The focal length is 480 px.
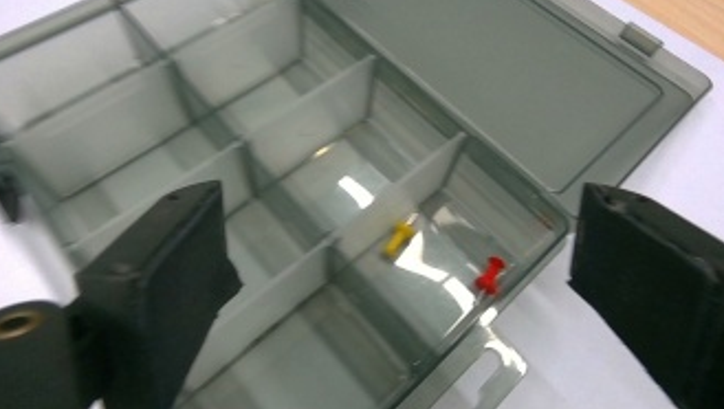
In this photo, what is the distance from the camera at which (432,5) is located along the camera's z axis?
9.99 inches

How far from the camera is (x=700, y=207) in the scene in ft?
0.697

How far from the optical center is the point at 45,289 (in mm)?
178

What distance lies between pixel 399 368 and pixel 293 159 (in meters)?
0.092

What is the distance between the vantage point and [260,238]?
0.191 meters

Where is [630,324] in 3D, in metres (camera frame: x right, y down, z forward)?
(0.046, 0.020, 0.082)

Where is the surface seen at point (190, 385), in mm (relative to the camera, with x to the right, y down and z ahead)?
(-57, 60, 160)

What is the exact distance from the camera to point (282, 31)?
21.0 centimetres

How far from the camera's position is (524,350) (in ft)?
0.591

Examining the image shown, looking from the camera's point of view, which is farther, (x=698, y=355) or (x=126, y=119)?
(x=126, y=119)

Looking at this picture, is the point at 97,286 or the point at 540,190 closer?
the point at 97,286

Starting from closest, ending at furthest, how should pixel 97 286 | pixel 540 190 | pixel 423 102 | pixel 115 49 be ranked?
pixel 97 286
pixel 540 190
pixel 423 102
pixel 115 49

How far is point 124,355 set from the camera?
0.215ft

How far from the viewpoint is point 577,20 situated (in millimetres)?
256

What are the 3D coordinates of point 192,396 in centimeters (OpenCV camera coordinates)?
(-5.8, 6.5, 16.5)

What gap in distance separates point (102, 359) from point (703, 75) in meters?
0.275

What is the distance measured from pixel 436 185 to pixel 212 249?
12.4cm

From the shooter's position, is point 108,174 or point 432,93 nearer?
point 432,93

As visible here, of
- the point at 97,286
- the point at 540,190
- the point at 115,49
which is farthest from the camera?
the point at 115,49

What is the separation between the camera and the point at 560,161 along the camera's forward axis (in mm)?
213

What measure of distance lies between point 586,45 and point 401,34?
0.098 metres

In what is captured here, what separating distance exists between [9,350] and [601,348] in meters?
0.186
